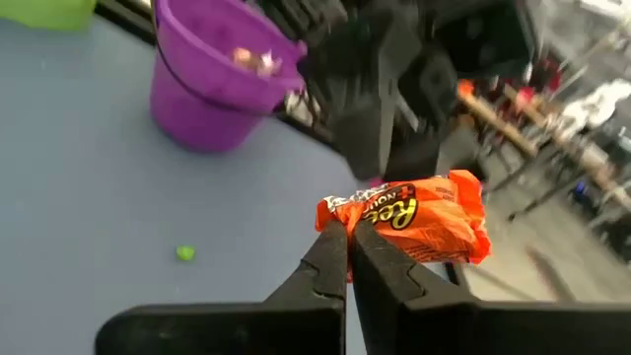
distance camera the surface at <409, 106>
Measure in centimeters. 19.4 cm.
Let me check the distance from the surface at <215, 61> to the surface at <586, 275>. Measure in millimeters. 5152 mm.
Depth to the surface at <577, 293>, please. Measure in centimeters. 334.2 cm.
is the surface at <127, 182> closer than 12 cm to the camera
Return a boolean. False
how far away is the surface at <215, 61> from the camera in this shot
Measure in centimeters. 26.7 cm.
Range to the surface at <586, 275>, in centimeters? 390.5 cm.
